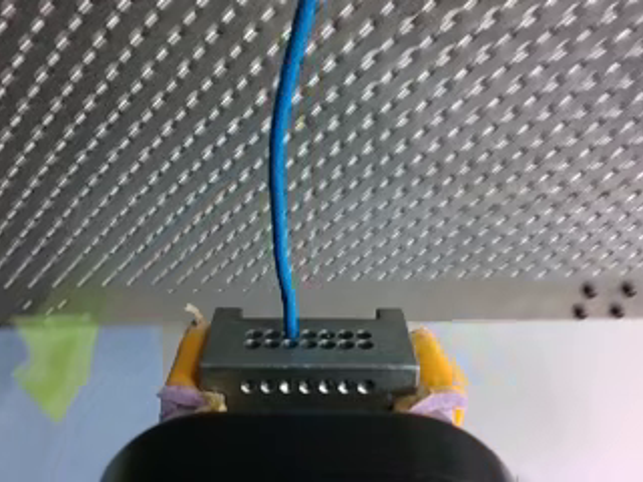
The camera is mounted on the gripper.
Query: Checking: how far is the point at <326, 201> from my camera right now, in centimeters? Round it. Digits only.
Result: 41
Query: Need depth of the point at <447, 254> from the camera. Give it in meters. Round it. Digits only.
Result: 0.45
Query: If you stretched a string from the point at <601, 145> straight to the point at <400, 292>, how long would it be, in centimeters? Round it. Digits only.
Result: 18
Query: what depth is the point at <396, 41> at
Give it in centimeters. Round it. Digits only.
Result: 32
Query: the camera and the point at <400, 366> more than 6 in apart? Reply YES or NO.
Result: NO.
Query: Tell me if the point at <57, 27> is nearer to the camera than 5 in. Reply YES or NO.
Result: NO.
